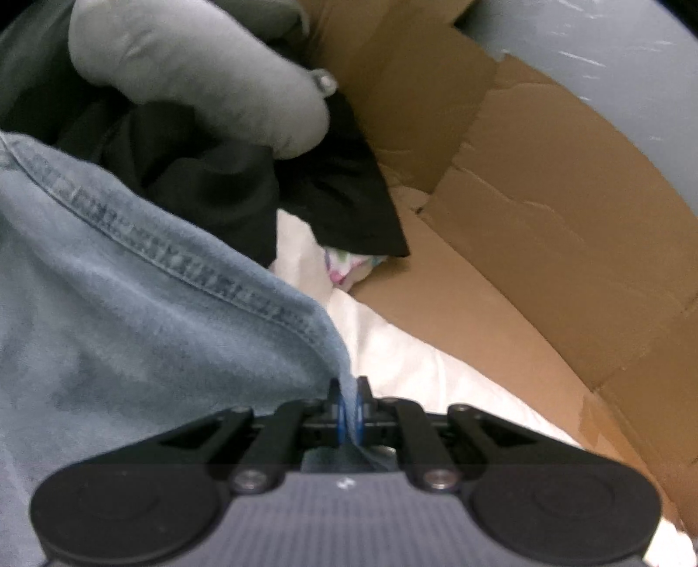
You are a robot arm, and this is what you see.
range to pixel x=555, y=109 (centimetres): 21.8
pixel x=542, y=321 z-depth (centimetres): 32.4
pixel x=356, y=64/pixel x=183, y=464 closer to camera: pixel x=183, y=464
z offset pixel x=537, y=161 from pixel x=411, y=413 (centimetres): 16.5
